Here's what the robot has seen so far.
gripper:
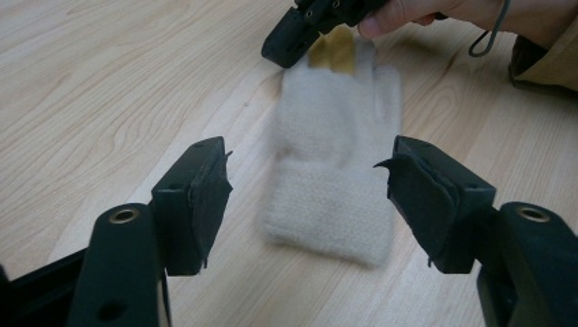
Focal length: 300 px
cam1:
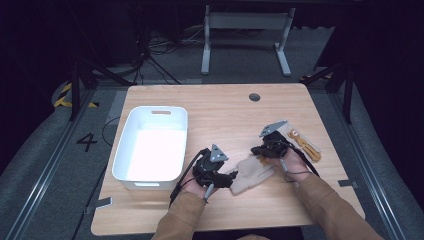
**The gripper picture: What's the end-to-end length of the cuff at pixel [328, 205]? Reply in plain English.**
The true length of the cuff at pixel [328, 205], not its pixel size, is 2.9 inches.

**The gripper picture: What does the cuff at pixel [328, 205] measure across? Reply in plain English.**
The real width of the cuff at pixel [328, 205] is roughly 2.0 inches.

